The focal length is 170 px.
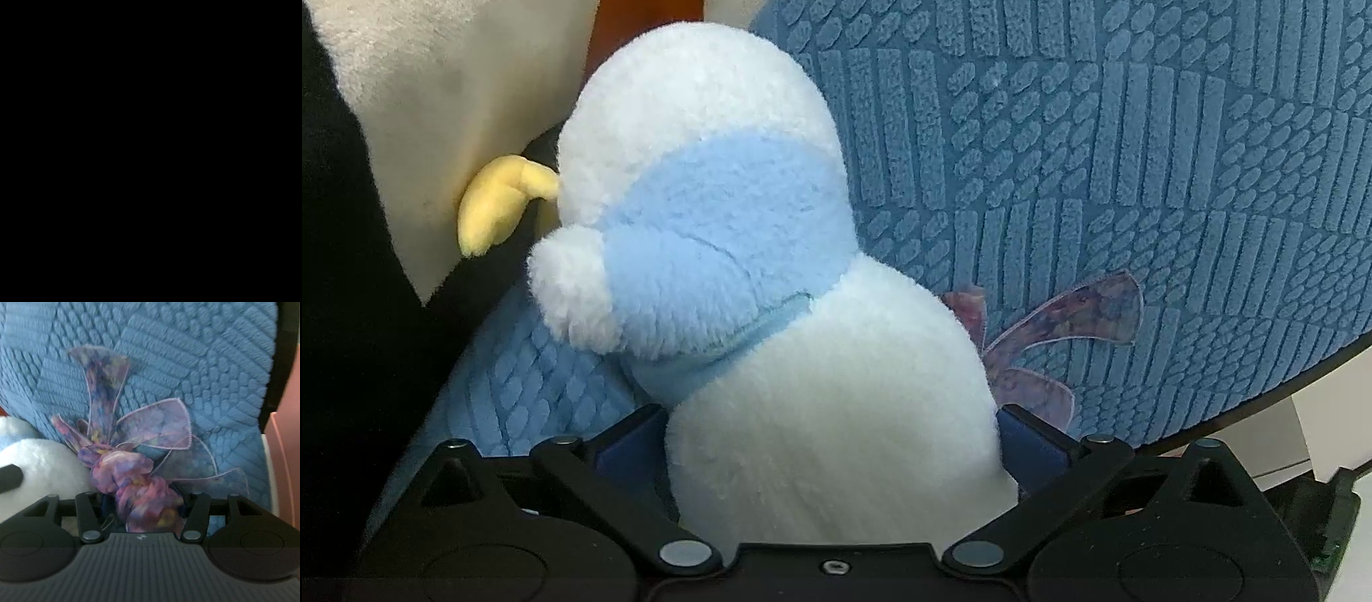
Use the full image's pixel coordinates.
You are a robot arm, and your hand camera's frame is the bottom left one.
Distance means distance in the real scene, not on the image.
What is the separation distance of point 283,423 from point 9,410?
33.4 centimetres

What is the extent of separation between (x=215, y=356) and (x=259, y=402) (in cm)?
6.6

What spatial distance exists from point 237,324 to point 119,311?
0.080 m

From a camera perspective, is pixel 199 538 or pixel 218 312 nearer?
pixel 199 538

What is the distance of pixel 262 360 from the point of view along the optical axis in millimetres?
95

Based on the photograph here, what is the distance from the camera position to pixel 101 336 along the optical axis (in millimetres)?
102

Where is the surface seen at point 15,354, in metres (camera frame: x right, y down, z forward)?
(-0.130, -0.095, 0.108)

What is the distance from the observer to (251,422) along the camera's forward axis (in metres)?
0.156

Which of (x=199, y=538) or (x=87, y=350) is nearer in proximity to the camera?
(x=199, y=538)

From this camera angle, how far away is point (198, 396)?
0.142 meters

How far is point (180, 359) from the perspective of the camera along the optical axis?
114 millimetres

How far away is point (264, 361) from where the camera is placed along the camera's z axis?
0.313ft

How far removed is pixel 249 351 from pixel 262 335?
0.057ft

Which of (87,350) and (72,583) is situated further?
(87,350)

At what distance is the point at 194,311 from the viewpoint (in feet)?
0.258

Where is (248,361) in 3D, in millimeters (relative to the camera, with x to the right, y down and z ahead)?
(76, -67, 101)

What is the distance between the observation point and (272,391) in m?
0.118
